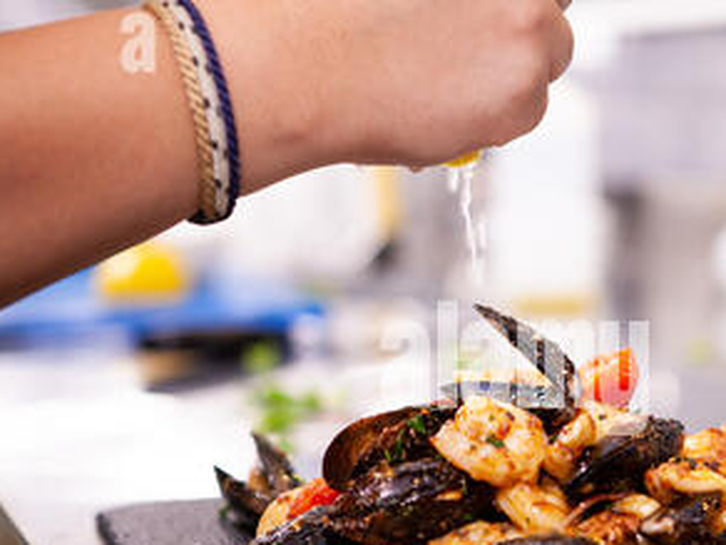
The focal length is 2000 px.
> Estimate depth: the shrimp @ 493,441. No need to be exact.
The camera is 73 centimetres from the shrimp @ 493,441.
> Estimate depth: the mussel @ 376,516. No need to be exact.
The camera is 72 centimetres from the mussel @ 376,516.
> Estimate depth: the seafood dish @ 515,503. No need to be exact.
The camera is 73 centimetres from the seafood dish @ 515,503.
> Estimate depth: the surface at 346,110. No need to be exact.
The camera is 72 centimetres from the surface at 346,110.
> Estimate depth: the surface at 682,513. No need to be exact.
The camera is 72 centimetres from the surface at 682,513.
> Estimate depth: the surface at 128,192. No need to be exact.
The camera is 69 centimetres from the surface at 128,192.
